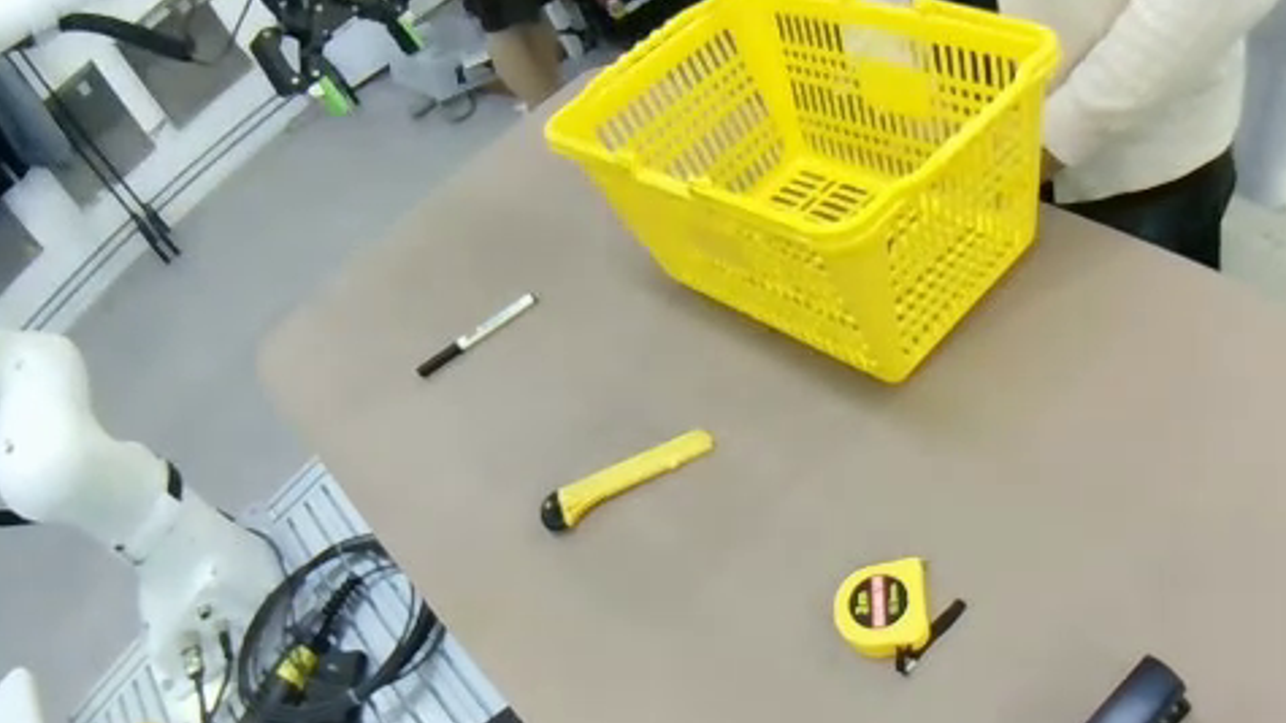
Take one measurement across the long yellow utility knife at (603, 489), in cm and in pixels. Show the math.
True span ≈ 14.4 cm
Edges: (542, 520), (709, 437)
Apparent span = √((709 - 542)² + (520 - 437)²) = 186 px
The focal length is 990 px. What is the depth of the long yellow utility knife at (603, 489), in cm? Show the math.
Distance = focal length · true span / apparent span = 990 · 14.4 / 186 = 76.6 cm
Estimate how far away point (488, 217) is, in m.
1.061
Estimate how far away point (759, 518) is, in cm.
70.2
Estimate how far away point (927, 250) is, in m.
0.640
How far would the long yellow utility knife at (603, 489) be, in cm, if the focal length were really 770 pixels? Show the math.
Distance = focal length · true span / apparent span = 770 · 14.4 / 186 = 59.6 cm
